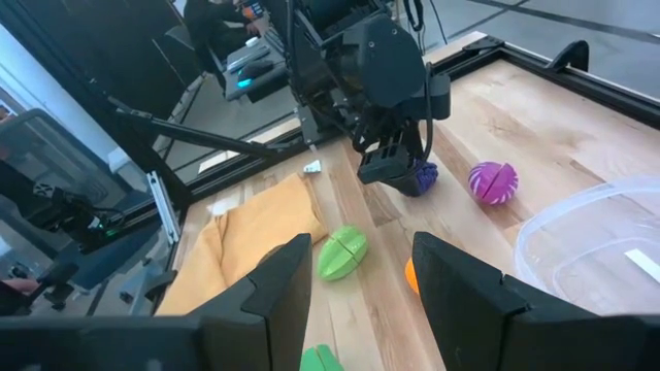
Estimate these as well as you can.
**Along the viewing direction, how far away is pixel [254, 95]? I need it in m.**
Depth: 1.030 m.

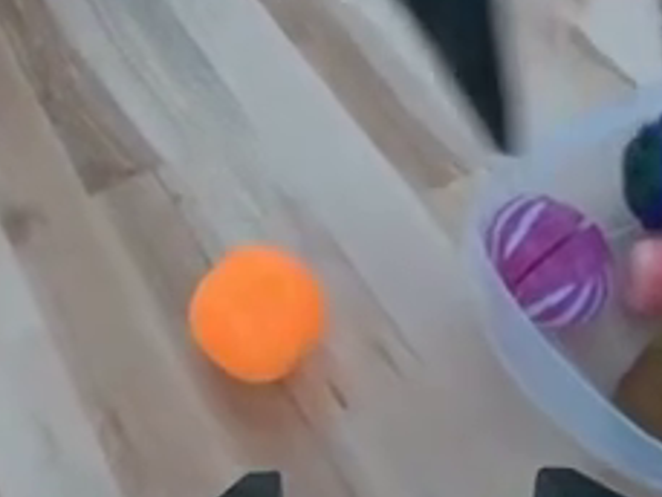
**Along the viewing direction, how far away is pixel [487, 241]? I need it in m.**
Depth: 0.368 m.

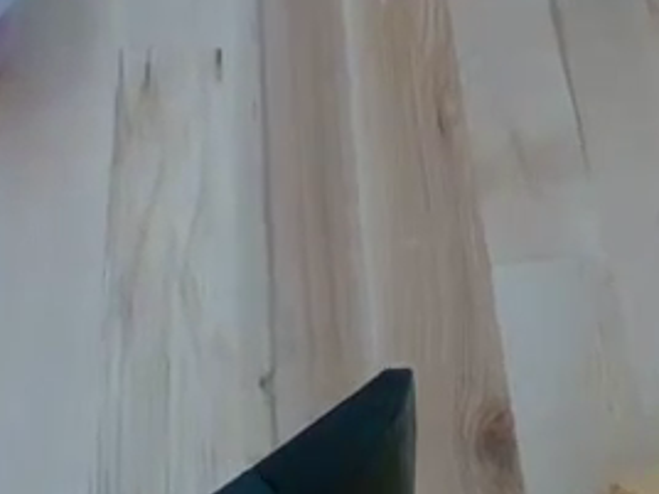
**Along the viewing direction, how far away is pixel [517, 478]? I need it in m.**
Depth: 0.245 m.

